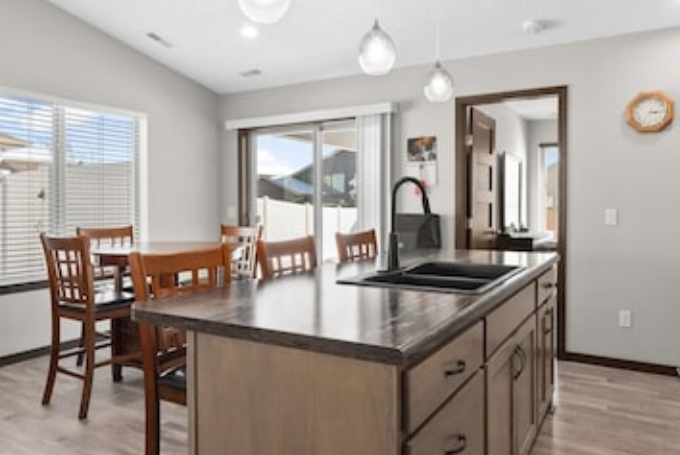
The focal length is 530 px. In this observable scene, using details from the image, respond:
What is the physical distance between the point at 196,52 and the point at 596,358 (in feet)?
13.9

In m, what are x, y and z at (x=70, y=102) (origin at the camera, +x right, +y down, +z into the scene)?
(-2.27, -1.06, 4.46)

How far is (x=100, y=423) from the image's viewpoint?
3.01m

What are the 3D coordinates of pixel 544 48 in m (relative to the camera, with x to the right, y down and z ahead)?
(1.62, -1.42, 4.05)

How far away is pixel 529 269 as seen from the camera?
2.33m

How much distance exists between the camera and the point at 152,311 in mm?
1500

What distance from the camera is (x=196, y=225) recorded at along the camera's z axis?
18.7 ft

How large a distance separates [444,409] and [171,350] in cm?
113

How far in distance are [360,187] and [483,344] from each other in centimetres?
342

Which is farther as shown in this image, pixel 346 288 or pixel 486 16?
pixel 486 16

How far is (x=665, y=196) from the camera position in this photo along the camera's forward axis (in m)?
3.64

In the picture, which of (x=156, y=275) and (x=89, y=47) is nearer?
(x=156, y=275)

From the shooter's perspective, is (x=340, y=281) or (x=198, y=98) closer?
(x=340, y=281)

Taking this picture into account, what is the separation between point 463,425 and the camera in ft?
4.95

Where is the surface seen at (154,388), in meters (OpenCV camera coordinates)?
(-0.64, 0.56, 1.88)

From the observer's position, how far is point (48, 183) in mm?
4442

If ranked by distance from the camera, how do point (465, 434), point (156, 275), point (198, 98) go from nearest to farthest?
1. point (465, 434)
2. point (156, 275)
3. point (198, 98)

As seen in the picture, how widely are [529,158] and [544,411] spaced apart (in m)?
5.94

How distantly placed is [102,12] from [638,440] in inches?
188

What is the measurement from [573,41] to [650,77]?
613mm

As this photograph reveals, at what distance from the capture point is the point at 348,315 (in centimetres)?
144

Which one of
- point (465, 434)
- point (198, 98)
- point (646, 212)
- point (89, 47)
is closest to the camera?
point (465, 434)

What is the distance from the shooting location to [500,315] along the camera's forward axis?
185 cm
